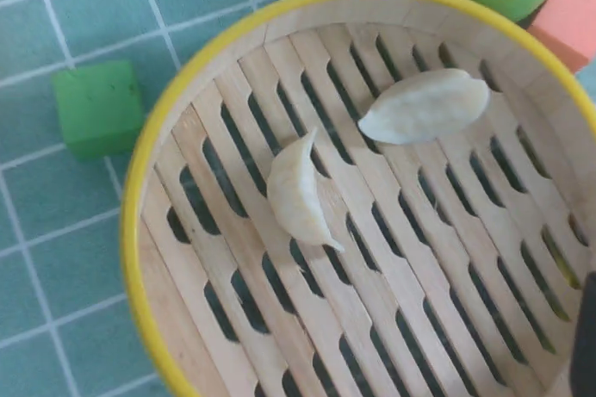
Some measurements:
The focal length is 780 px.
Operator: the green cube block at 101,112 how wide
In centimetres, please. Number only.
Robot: 3.7
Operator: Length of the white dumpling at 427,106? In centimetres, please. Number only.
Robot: 6.3
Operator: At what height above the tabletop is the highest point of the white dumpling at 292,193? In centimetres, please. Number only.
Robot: 5.2
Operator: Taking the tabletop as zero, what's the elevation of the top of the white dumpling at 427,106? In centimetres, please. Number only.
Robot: 5.8
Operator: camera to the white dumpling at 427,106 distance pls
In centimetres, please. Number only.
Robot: 36.5
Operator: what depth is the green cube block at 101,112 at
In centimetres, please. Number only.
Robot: 35.0
